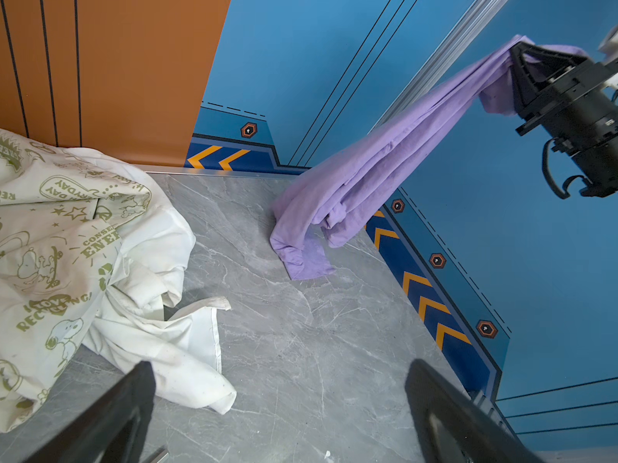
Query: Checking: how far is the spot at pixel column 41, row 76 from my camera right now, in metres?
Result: 0.352
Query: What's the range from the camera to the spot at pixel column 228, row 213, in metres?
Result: 0.591
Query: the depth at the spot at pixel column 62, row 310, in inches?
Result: 9.0
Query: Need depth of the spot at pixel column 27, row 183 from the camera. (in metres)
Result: 0.293
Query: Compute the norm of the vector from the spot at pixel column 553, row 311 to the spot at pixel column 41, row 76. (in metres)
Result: 1.074
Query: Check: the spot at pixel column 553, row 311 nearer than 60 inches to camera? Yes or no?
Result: yes
